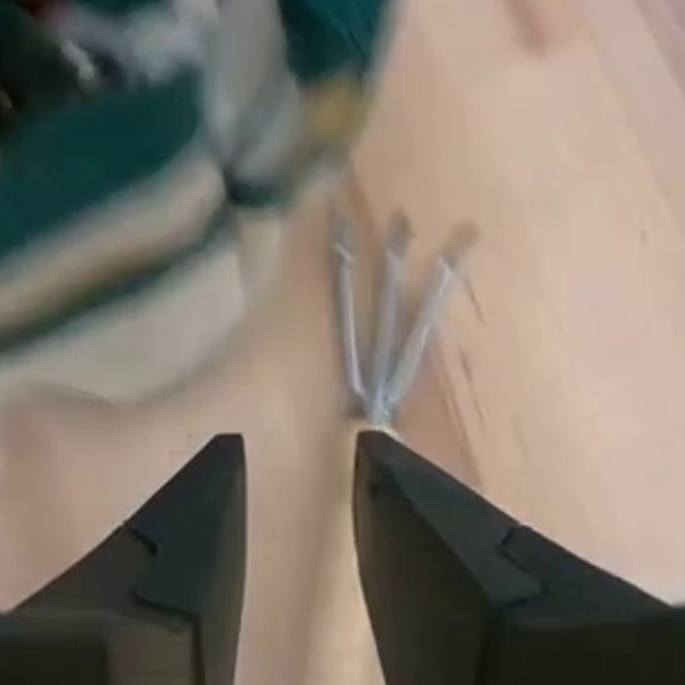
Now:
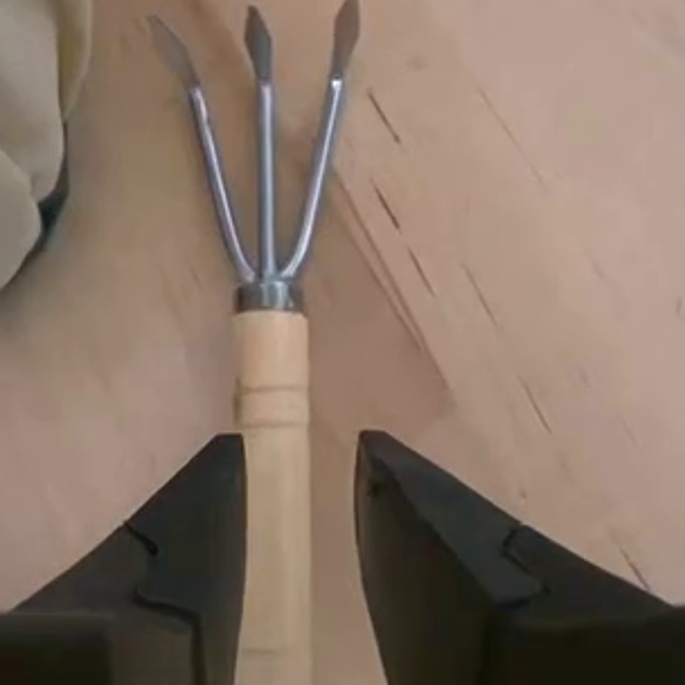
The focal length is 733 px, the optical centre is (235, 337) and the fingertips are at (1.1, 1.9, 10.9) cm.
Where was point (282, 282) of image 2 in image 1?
[386, 407]
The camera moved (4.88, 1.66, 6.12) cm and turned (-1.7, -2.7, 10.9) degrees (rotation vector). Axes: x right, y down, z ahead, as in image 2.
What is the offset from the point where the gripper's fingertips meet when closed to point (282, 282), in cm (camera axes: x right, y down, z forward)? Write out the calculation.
In image 1: (386, 407)
Lens distortion: small
Corrected for the turn = (386, 407) rotated by (1.7, 2.7, -10.9) degrees = (430, 353)
Disparity in x = 430 - 282 = 148 px
Pixels from centre = 430 - 235 = 195 px
Depth = (focal length · move right - pixels from centre · move ahead) / disparity = (733 · 4.88 - 195 · 6.12) / 148 = (3577.04 - 1193.4) / 148 = 2383.64 / 148 = 16.1 cm
Right of the camera = (x - centre x) · depth / focal length = (282 - 235) · 16.1 / 733 = 1.0 cm
Down from the camera = (y - centre y) · depth / focal length = (282 - 337) · 16.1 / 733 = -1.2 cm
Offset = (right, down, depth) - fingertips = (1.0, -1.2, 16.1) - (1.1, 1.9, 10.9) = (-0.1, -3.1, 5.2) cm
Would the fingertips close on that exact spot? no
